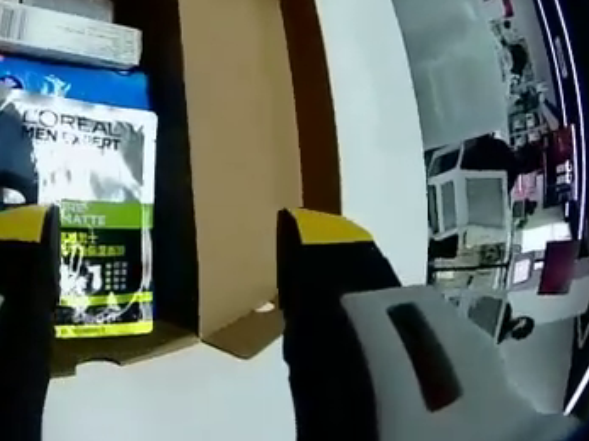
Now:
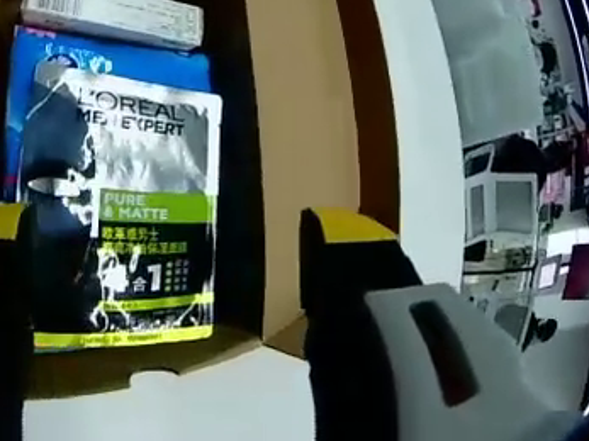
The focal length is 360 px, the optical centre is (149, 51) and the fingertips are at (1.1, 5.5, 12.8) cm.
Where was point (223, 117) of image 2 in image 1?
[158, 132]
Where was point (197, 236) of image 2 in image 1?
[134, 241]
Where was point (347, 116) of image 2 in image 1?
[289, 125]
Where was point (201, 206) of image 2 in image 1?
[136, 213]
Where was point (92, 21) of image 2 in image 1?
[34, 45]
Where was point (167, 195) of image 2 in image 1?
[105, 204]
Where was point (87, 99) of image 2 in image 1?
[31, 117]
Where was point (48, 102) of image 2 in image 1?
out of view
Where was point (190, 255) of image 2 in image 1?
[128, 257]
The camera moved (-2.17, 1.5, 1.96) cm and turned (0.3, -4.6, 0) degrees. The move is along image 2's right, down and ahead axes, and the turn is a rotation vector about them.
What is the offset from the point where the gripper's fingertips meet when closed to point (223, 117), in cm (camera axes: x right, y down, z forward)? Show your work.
Same point in image 1: (158, 132)
Lens distortion: small
Without the rotation = (158, 132) rotated by (-0.3, 4.6, 0) degrees = (187, 134)
Disparity in x = 187 − 223 = -36 px
Pixels from centre = 187 − 149 = 38 px
Depth = (focal length × move right − pixels from centre × move ahead) / disparity = (360 × (-2.17) − 38 × 1.96) / (-36) = (-781.2 − 74.48) / (-36) = -855.68 / (-36) = 23.8 cm
Right of the camera ≈ 5.0 cm
Down from the camera ≈ 4.5 cm
From the fingertips = (right, down, depth) − fingertips = (5.0, 4.5, 23.8) − (1.1, 5.5, 12.8) = (3.9, -1.0, 11.0) cm
Between the fingers? no
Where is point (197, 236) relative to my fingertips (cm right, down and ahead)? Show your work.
Same point in image 1: (134, 241)
Lens distortion: too large to triangulate
Estimated depth ≈ 19.5 cm
Right of the camera ≈ 2.9 cm
Down from the camera ≈ 11.2 cm
From the fingertips = (right, down, depth) − fingertips = (2.9, 11.2, 19.5) − (1.1, 5.5, 12.8) = (1.8, 5.7, 6.7) cm
Between the fingers? no
